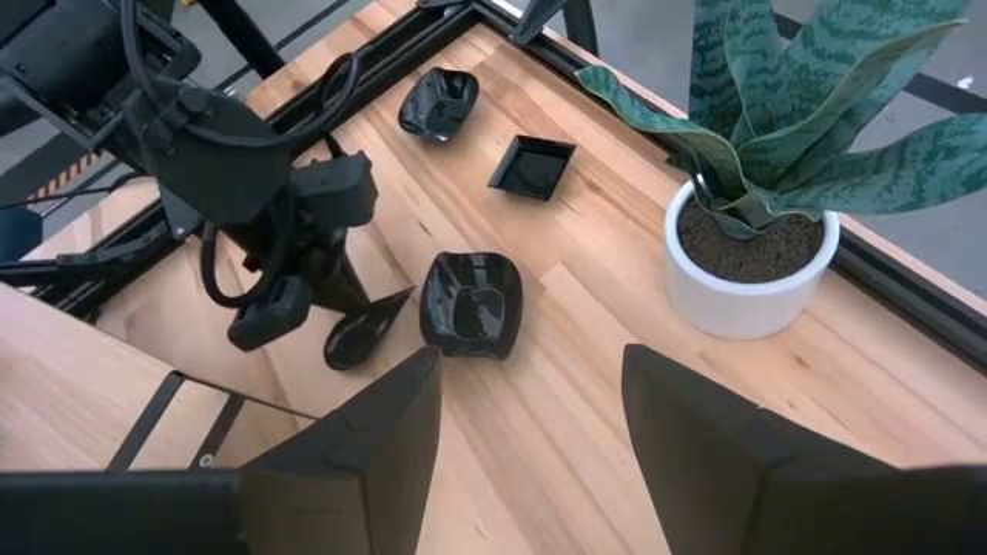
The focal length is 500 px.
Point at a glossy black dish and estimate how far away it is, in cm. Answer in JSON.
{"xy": [437, 107], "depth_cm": 51.0}
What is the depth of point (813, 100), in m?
0.234
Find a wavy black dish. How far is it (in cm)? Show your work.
Pixel: (471, 290)
Edges: (422, 300), (522, 308)
Size in pixels = sqrt((522 - 422)^2 + (308 - 300)^2) = 100 px
Real size ≈ 7.9 cm
Distance from the camera = focal length * real size / size in pixels = 500 * 7.9 / 100 = 39.5 cm
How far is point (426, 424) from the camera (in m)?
0.085
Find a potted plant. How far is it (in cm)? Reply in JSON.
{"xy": [787, 100], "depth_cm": 23.7}
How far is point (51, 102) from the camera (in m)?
0.258
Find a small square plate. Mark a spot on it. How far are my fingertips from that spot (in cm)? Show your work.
Where the fingertips would meet: at (537, 366), depth ≈ 10.9 cm
Small square plate: at (535, 159), depth ≈ 45.9 cm
Ahead = object depth - fingertip depth = 45.9 - 10.9 = 35.0 cm
Right of the fingertips ≈ 3.2 cm
Down from the fingertips ≈ -13.0 cm
Total distance = sqrt(ahead^2 + right^2 + down^2) = sqrt(35.0^2 + 3.2^2 + (-13.0)^2) = 37.5 cm
